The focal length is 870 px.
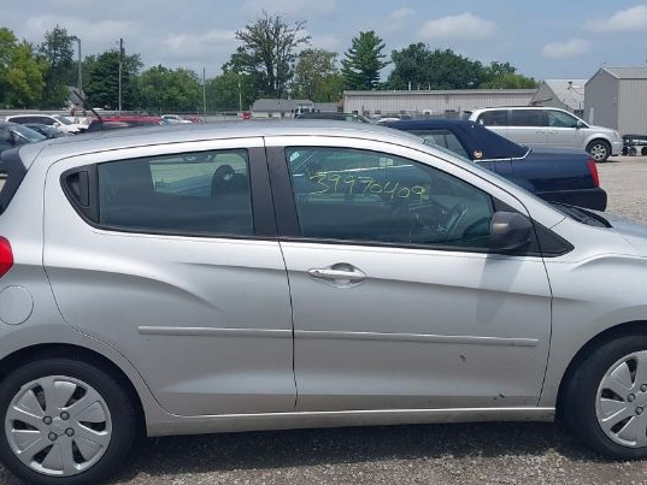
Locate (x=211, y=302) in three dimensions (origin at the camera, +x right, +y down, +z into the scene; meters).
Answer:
(-0.55, 0.30, 4.30)

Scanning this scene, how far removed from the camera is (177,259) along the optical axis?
14.2ft

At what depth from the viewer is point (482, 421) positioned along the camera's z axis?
469 centimetres

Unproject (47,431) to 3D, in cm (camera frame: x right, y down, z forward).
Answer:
(-136, 93, 432)

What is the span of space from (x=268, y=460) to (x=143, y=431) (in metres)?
0.68

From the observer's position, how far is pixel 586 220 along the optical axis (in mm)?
4901

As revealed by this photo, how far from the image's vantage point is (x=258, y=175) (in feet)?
14.7

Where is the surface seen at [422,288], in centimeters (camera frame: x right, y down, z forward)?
(49, 23, 432)

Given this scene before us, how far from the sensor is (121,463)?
4.56m

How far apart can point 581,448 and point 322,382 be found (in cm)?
150

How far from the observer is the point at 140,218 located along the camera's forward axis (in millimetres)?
4433

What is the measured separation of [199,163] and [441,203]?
4.16 ft

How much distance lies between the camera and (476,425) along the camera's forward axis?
5096 mm

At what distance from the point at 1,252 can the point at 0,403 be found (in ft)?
2.43

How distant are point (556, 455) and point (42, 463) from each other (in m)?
2.65

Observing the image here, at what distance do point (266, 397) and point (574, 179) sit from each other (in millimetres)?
5630

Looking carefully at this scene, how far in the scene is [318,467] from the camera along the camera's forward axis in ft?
15.1

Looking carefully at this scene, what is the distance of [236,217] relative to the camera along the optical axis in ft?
14.5
